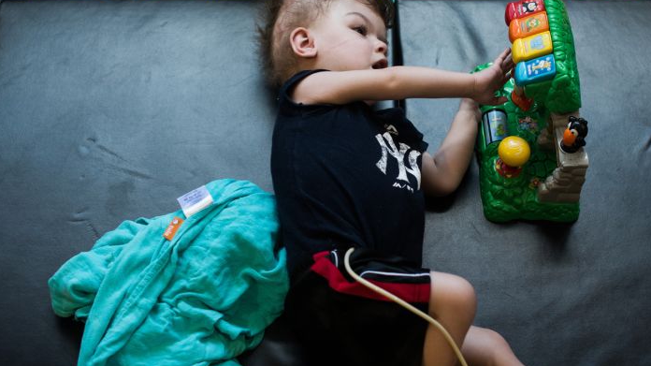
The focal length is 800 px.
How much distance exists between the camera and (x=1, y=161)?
164 centimetres

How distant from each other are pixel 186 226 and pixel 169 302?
136 millimetres

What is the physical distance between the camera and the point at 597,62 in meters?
1.69

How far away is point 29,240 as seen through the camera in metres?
1.53

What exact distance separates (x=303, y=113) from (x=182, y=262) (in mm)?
333

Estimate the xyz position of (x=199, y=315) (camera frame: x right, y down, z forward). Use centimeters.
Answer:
(-21, 22, 134)

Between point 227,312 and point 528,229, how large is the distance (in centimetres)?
58

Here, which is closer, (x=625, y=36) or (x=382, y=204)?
(x=382, y=204)

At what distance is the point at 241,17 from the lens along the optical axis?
5.87ft

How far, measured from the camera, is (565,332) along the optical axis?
1.38 m

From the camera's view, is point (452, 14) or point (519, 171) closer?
point (519, 171)

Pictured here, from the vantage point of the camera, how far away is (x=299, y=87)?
1453 mm

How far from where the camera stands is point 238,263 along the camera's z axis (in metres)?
1.40

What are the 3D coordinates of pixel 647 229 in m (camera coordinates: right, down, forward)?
(0.62, 0.09, 1.49)

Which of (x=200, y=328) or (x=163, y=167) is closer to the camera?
(x=200, y=328)

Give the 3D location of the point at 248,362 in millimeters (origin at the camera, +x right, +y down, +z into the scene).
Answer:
(-132, 308, 1375)

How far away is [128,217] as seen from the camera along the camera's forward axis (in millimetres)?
1534

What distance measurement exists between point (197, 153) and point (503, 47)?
0.69 m

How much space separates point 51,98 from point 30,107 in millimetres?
46

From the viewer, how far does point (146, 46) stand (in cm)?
177

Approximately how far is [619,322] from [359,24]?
2.39ft
